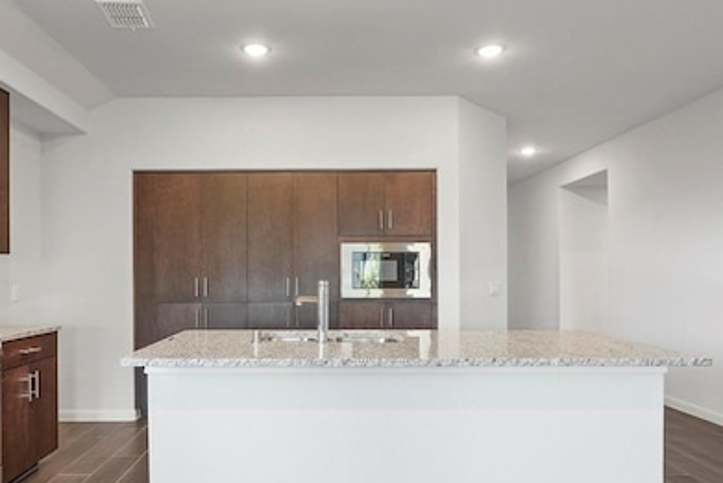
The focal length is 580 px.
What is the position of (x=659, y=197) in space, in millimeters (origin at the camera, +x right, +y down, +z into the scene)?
(2735, -393, 5671)

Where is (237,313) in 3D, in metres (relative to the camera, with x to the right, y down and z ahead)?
(-1.03, 0.60, 4.70)

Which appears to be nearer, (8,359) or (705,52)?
(8,359)

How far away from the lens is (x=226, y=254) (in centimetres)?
472

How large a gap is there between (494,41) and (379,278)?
6.41 ft

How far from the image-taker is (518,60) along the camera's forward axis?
4159 millimetres

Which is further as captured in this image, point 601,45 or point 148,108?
point 148,108

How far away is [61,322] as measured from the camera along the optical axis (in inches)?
182

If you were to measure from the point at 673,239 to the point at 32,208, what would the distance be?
5.52m

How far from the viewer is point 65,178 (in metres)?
4.70

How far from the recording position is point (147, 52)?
12.5 feet

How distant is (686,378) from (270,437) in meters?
4.31

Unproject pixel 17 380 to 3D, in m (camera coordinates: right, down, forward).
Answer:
(-1.97, 0.80, 3.14)

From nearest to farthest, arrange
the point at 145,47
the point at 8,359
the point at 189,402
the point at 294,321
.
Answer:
the point at 189,402, the point at 8,359, the point at 145,47, the point at 294,321

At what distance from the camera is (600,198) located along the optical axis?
7950 millimetres

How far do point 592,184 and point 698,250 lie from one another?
8.27 feet

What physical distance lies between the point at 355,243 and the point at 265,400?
2486 mm

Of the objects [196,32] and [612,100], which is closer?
[196,32]

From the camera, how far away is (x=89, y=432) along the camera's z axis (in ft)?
14.1

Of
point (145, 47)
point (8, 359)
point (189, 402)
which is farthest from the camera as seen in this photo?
point (145, 47)

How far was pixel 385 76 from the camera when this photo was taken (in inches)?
173

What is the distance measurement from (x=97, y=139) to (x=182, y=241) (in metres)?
1.11

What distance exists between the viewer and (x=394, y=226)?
4.83 meters
